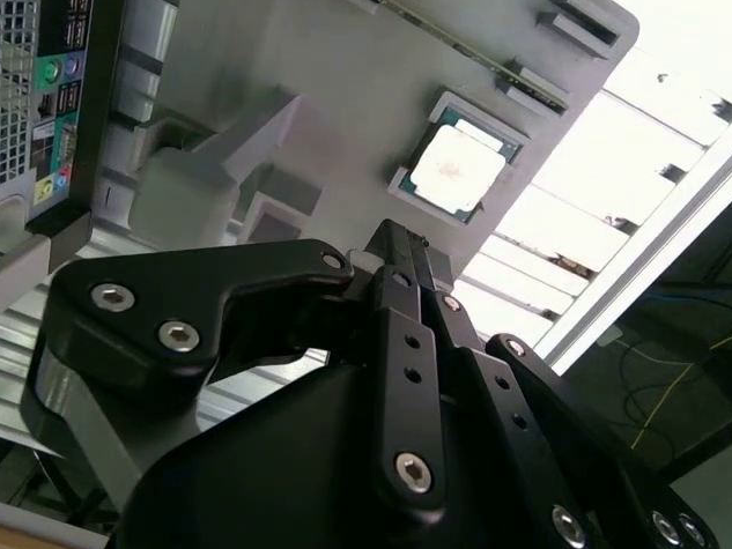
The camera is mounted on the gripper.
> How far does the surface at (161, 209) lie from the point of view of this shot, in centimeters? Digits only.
14.5
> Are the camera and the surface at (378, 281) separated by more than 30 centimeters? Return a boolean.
False
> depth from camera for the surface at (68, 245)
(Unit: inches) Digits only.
11.2
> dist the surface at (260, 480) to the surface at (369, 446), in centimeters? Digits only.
1.6
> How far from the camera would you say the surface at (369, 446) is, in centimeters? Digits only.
6.7
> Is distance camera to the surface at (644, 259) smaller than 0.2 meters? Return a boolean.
False
